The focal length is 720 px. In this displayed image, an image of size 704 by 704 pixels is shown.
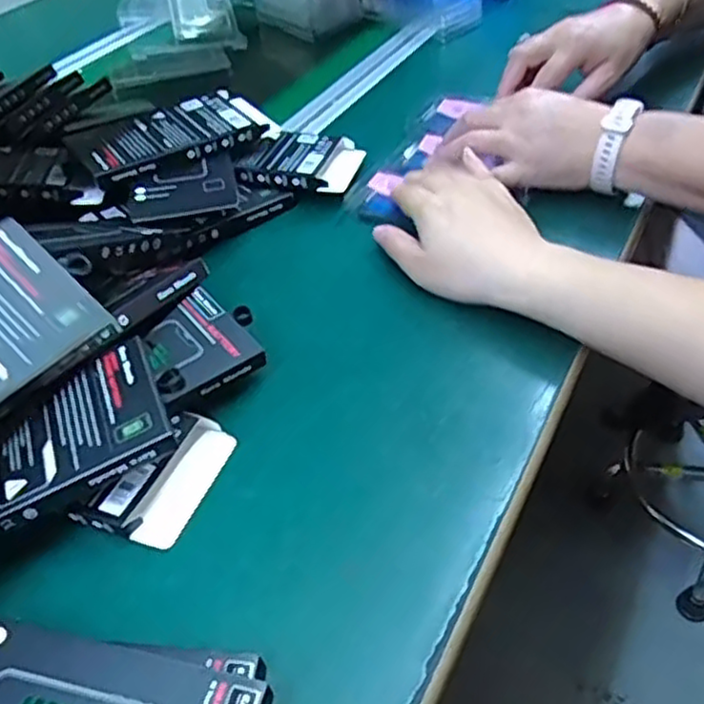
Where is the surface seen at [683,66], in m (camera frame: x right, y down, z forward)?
(0.304, -0.262, 0.657)

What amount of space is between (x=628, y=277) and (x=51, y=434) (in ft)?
1.050

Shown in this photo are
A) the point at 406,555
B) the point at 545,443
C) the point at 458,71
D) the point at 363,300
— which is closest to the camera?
the point at 406,555

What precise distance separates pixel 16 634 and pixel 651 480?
100.5 cm

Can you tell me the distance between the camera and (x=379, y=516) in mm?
356

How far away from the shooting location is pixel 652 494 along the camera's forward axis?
3.611ft

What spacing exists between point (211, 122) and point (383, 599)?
0.401 metres

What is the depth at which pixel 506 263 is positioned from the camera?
43.7cm

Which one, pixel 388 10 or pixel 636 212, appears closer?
pixel 636 212

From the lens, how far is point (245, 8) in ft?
3.077

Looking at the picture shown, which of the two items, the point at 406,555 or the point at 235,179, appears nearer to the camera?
the point at 406,555

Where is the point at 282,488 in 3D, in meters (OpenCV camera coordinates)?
(-0.036, 0.071, 0.374)

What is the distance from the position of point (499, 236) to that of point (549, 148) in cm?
12.4

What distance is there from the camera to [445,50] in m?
0.799

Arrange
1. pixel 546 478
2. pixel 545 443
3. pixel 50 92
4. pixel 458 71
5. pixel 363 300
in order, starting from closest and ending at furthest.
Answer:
pixel 545 443 → pixel 363 300 → pixel 50 92 → pixel 458 71 → pixel 546 478

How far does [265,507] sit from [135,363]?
10.0cm

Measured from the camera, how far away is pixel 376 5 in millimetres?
854

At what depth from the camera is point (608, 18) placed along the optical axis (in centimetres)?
62.3

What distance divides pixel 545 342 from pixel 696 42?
387 millimetres

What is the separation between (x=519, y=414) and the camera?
0.396m

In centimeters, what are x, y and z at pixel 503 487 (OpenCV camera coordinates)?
(7.7, 6.9, 36.6)

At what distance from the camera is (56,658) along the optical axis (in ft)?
0.948
